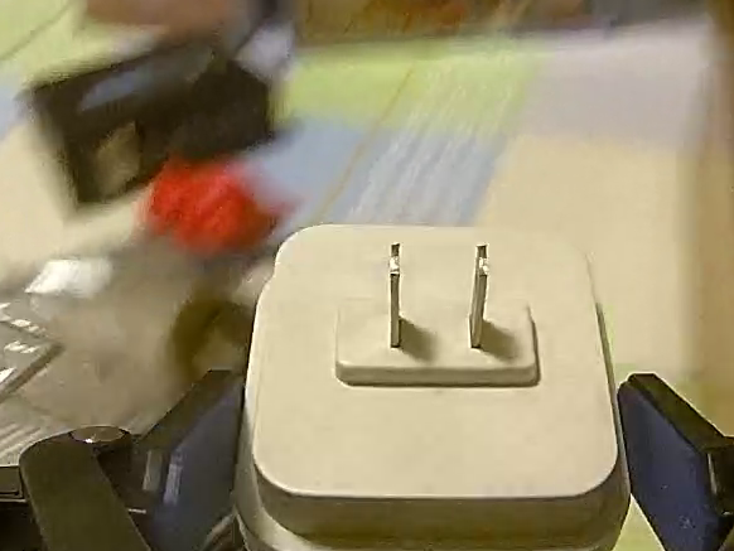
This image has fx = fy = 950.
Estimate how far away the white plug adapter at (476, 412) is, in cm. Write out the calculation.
True size ≈ 4.9 cm
Endpoints: (245, 408), (616, 415)
Size in pixels = sqrt((616 - 245)^2 + (415 - 408)^2) = 371 px
Distance = focal length * true size / size in pixels = 950 * 4.9 / 371 = 12.5 cm
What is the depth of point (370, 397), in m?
0.124
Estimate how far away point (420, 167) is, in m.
0.514
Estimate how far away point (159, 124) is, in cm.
48.3
